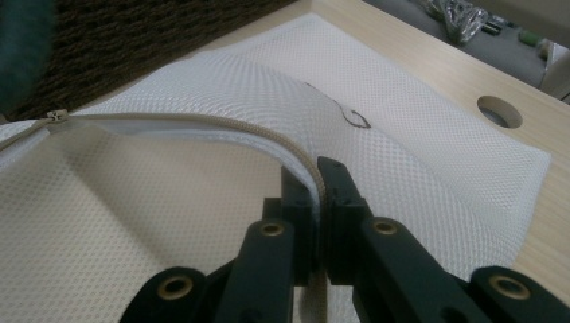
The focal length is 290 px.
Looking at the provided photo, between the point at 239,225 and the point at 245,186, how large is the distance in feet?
0.09

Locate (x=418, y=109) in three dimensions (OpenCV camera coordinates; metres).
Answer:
(0.133, -0.052, 0.287)

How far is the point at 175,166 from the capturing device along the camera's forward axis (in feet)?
0.67

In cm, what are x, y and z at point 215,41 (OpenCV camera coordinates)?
(-7.2, -12.8, 30.7)

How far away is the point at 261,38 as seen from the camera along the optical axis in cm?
32.3

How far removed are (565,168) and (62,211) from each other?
0.41 meters

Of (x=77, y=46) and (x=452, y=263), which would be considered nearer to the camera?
(x=452, y=263)

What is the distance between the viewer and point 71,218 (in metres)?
0.17

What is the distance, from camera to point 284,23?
0.34 metres

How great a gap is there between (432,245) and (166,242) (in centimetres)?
16.1

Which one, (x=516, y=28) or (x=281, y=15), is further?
(x=516, y=28)

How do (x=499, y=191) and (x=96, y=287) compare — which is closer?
(x=96, y=287)

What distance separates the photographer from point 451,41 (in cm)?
165.7

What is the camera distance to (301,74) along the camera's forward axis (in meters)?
0.30

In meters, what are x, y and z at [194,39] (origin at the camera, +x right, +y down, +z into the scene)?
(-0.088, -0.120, 0.285)

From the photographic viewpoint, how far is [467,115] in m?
0.29

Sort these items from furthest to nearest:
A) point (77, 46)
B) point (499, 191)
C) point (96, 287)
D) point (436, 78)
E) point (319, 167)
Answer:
point (436, 78), point (499, 191), point (77, 46), point (96, 287), point (319, 167)

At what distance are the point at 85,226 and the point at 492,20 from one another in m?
2.28

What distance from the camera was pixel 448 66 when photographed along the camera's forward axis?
0.35m

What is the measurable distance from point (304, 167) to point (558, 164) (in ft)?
1.03

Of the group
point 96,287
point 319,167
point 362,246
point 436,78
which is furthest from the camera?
point 436,78

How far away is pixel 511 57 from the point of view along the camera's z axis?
163.3 cm

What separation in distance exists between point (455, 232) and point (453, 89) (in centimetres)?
21.0
